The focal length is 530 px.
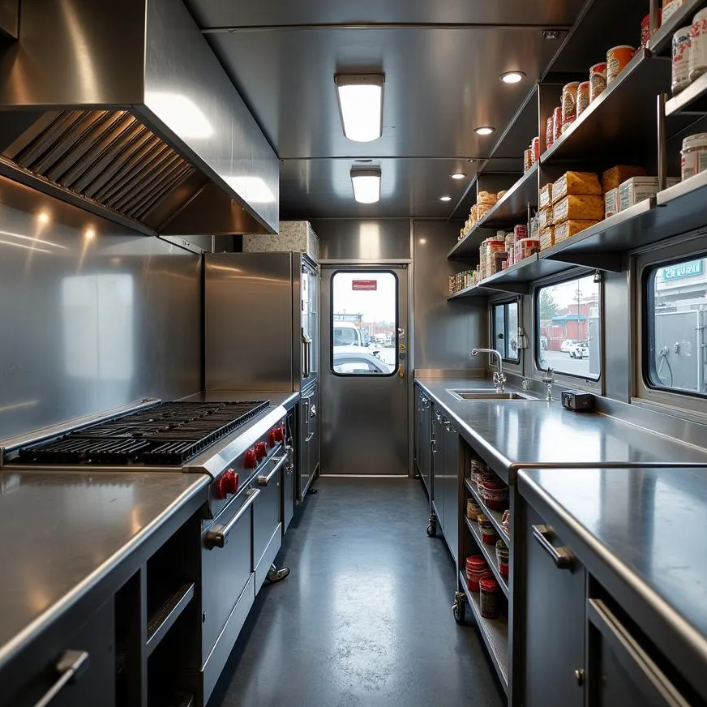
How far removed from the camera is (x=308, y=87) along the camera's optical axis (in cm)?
244

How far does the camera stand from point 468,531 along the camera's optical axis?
2619 mm

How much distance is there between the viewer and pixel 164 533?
1.26m

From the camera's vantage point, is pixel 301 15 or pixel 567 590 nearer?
pixel 567 590

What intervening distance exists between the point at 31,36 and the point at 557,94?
80.5 inches

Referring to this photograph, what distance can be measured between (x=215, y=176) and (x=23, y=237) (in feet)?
2.36

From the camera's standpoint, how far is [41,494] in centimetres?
139

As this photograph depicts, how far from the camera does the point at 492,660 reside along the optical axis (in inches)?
80.6

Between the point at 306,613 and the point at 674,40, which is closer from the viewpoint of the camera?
the point at 674,40

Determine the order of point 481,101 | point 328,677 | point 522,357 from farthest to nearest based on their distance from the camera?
point 522,357, point 481,101, point 328,677

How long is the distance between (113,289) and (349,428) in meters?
3.07

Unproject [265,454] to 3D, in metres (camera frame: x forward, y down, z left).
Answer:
(2.50, 0.47, 0.41)

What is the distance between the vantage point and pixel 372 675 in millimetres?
2117

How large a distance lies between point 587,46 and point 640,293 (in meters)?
1.02

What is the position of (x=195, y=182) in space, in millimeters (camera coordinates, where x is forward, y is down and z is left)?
(2704, -880, 807)

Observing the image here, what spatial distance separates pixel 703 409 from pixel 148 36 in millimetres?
2132

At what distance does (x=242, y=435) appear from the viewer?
82.6 inches

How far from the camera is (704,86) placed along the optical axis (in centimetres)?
109

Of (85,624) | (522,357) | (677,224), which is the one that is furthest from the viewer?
(522,357)

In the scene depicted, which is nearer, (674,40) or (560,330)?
(674,40)

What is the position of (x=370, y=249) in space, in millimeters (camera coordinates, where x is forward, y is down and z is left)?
(5065, -1004, -169)

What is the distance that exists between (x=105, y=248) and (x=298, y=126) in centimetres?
122

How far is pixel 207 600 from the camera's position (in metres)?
1.70
